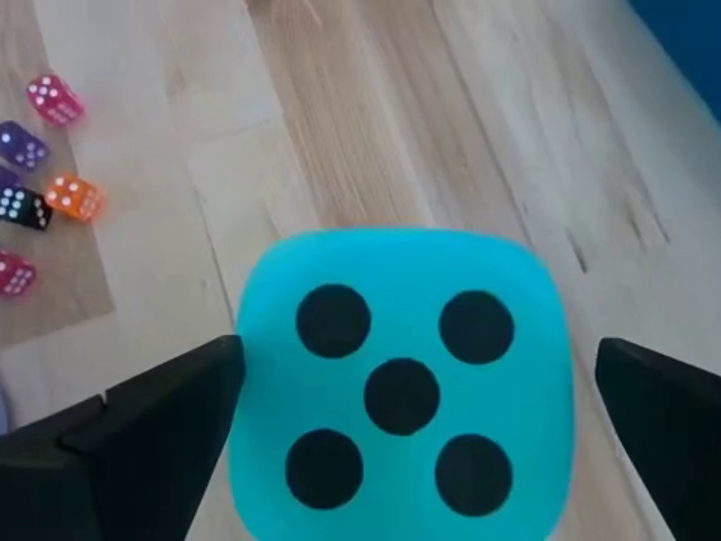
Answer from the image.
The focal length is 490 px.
Q: Advising a photographer using on-camera flash on two matching objects: which risks being underexposed, the turquoise die at (400, 442) or the red die at (53, 98)?
A: the red die
Q: If a ripple spread out evenly in all directions from the camera, which object would it pass first, the red die at (53, 98) or the turquoise die at (400, 442)?
A: the turquoise die
Q: After a left-right flip of the image, is the red die at (53, 98) to the left or right of the turquoise die at (400, 442)?
A: right
Q: Tallying items from right to left across the image, does the red die at (53, 98) get tallied before the turquoise die at (400, 442)?
A: no
